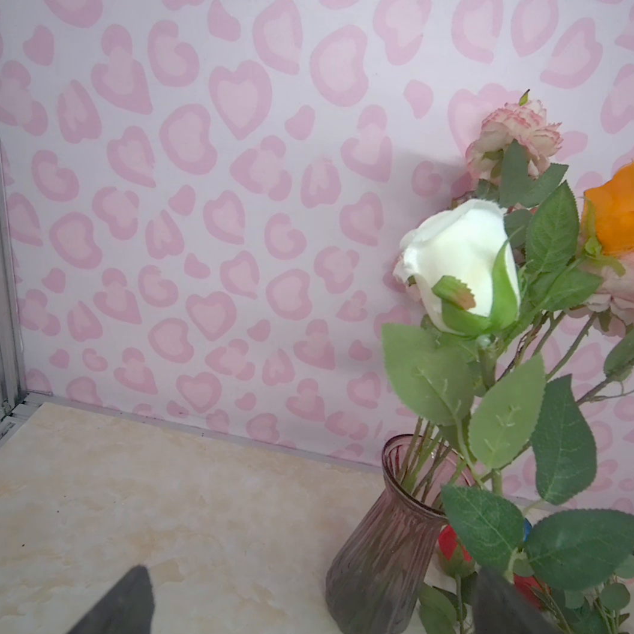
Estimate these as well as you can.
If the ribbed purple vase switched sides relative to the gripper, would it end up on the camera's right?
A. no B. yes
A.
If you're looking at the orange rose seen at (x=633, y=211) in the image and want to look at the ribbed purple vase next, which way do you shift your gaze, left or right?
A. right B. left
B.
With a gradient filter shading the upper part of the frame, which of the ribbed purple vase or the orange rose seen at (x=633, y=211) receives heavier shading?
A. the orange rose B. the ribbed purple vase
A.
